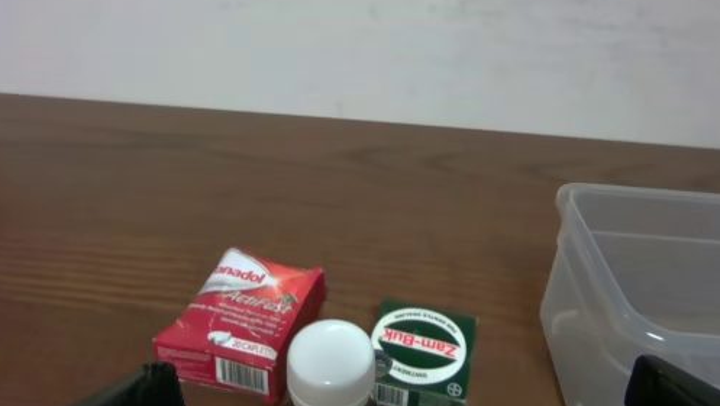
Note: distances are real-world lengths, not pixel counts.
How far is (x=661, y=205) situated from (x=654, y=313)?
0.315ft

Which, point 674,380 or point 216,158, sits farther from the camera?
point 216,158

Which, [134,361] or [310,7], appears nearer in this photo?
[134,361]

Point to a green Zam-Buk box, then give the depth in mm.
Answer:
(422, 361), 261 mm

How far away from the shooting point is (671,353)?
18.3cm

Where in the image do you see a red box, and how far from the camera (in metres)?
(242, 322), 0.268 metres

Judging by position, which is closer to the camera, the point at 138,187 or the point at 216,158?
the point at 138,187

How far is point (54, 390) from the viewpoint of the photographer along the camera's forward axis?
271 mm

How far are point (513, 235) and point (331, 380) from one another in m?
0.301

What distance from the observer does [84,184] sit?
459mm

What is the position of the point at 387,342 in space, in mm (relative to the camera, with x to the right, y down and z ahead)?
(16, 82, 272)

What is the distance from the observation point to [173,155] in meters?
0.514

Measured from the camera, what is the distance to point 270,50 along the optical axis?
577 mm

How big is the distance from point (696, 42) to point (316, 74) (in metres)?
0.452

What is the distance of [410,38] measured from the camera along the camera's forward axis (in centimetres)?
55.4

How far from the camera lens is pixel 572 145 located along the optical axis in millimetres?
582

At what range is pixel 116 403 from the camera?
0.076 metres

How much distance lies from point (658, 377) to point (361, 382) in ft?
0.318

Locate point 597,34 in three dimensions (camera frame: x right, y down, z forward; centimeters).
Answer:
(27.7, -19.7, 53.2)

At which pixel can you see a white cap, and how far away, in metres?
(331, 399), 0.153 metres
